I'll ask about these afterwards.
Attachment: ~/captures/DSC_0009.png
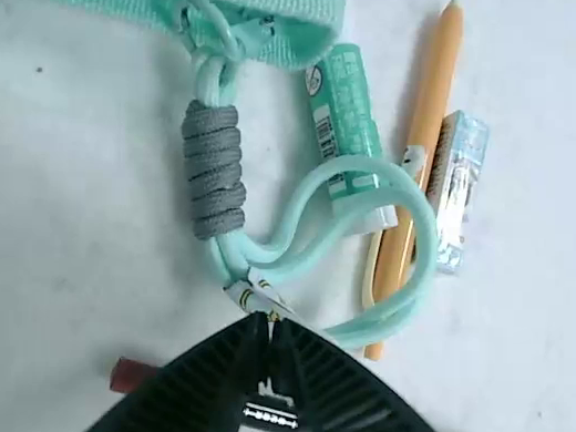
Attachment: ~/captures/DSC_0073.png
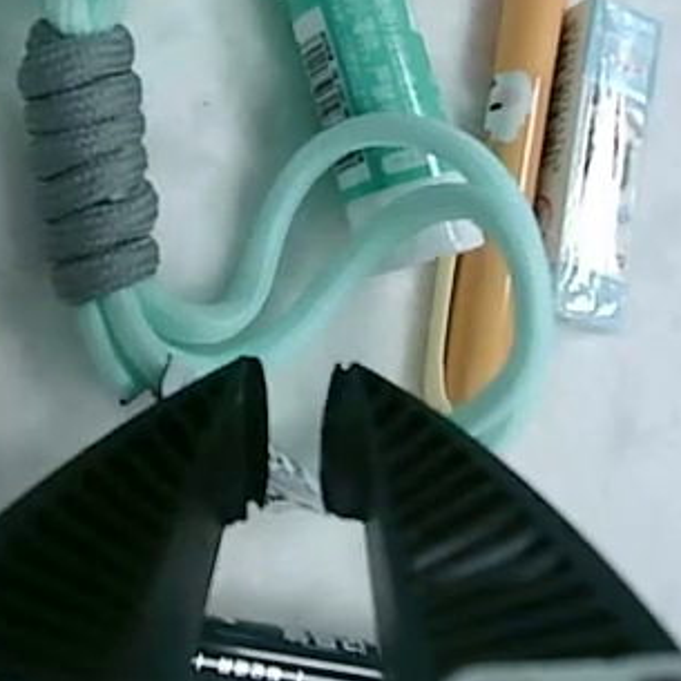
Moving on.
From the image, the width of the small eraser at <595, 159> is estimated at 0.016 m.
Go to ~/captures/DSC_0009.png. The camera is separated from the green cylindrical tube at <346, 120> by 0.149 m.
